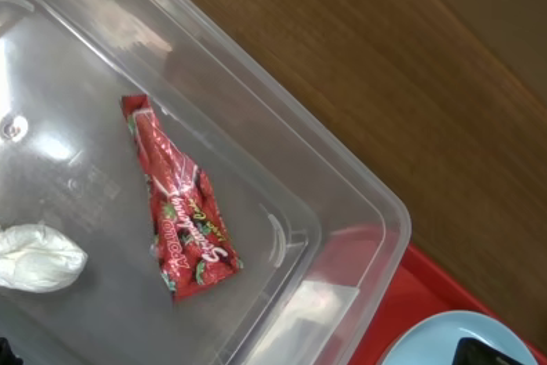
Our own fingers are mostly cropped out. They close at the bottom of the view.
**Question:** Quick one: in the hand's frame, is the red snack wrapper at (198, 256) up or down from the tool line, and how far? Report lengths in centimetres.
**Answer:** 8.9 centimetres down

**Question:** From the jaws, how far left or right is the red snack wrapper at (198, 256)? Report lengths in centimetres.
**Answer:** 2.6 centimetres to the left

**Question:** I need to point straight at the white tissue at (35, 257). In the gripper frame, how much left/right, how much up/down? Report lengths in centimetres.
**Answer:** 11.1 centimetres to the left, 6.3 centimetres down

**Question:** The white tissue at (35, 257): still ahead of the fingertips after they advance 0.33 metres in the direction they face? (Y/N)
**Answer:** N

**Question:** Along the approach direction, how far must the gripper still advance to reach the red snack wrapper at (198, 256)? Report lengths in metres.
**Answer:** 0.179 metres

